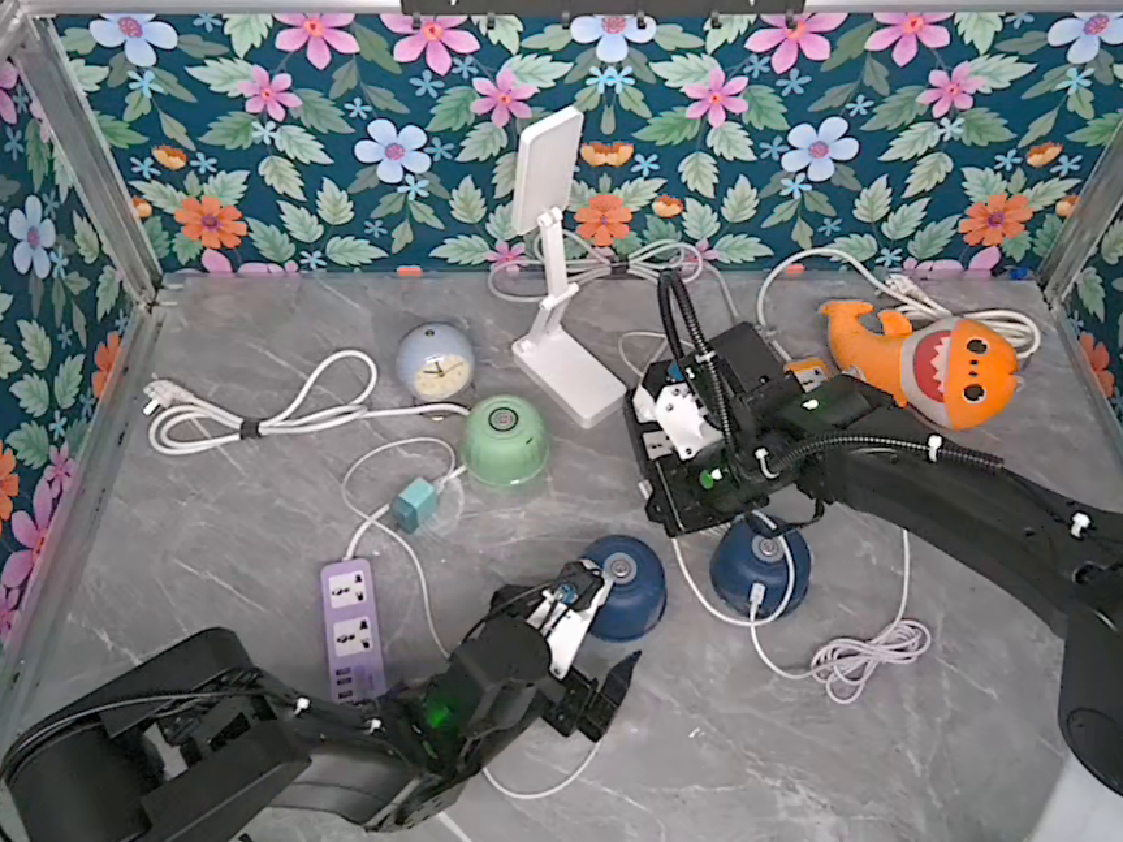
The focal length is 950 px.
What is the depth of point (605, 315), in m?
1.19
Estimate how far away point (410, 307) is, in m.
1.21
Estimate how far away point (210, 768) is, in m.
0.50
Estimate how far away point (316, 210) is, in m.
1.18
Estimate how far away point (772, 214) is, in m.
1.20
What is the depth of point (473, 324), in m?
1.18
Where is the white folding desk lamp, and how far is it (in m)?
(547, 155), 0.867 m
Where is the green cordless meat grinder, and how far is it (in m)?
(505, 437), 0.944 m
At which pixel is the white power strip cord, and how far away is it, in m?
(907, 294), 1.179 m
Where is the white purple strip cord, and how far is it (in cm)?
(338, 389), 111.6 cm
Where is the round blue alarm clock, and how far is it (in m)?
(435, 361), 1.041 m
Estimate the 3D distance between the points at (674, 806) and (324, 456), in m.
0.51
